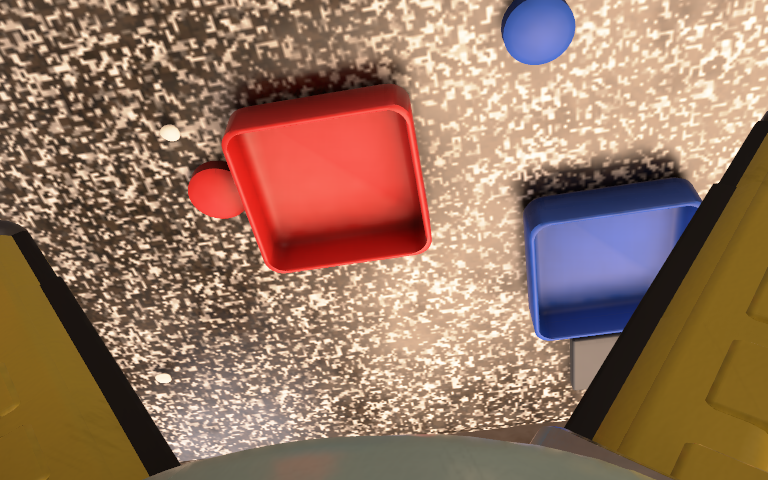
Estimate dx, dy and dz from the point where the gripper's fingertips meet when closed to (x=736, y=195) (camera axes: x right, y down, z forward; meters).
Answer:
(0.044, -0.005, -0.030)

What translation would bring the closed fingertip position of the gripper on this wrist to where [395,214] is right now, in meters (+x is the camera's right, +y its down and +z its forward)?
(0.006, -0.013, 0.262)

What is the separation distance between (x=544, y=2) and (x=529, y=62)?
0.092 feet

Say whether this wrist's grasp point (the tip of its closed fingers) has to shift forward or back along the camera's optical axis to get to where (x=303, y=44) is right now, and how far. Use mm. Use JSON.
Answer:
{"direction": "forward", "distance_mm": 204}

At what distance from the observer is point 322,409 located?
1.608 ft

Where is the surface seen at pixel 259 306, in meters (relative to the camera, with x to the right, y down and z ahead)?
(-0.076, 0.041, 0.427)

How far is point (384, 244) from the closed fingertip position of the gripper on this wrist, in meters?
0.258

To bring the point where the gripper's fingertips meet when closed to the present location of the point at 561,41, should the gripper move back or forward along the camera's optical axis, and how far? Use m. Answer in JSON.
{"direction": "forward", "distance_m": 0.194}

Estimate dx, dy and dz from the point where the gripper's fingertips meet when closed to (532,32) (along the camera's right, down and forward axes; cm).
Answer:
(6.5, -9.1, 19.1)

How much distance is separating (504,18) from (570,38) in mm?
31

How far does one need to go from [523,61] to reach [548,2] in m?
0.028

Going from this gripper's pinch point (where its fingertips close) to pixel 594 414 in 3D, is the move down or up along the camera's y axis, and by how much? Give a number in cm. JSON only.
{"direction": "down", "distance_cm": 1.7}

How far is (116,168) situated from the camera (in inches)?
14.30

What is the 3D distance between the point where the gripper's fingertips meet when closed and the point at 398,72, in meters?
0.227

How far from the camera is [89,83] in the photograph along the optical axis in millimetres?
333

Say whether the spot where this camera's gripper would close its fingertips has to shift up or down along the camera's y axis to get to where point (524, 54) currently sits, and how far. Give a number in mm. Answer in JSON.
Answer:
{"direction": "up", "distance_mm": 83}

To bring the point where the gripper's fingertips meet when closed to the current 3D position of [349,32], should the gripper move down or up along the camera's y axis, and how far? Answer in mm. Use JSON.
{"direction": "up", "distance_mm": 94}

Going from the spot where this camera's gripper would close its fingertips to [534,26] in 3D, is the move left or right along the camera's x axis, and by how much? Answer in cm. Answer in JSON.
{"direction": "right", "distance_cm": 6.6}

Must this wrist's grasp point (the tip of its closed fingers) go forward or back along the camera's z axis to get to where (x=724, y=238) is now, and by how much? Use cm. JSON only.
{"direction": "back", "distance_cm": 3.7}

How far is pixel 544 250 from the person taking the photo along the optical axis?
39.7cm
